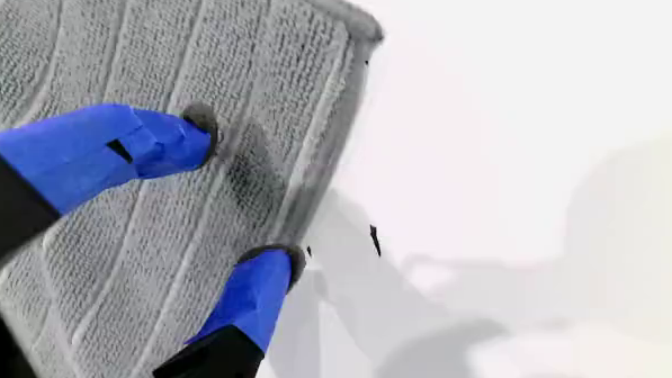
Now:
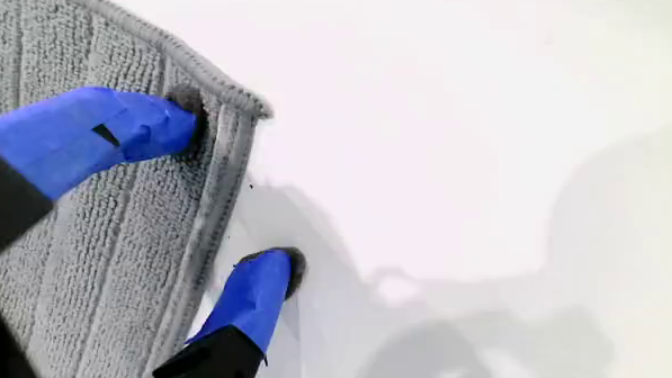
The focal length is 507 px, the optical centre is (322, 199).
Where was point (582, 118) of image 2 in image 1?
out of view
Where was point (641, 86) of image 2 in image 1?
out of view
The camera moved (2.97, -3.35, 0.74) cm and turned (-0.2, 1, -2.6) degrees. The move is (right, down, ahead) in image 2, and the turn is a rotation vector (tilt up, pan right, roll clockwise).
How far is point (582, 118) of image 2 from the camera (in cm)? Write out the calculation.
In image 1: out of view, so can't triangulate
Depth ≈ 11.1 cm
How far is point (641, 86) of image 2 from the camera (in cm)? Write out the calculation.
In image 1: out of view, so can't triangulate
Depth ≈ 10.6 cm
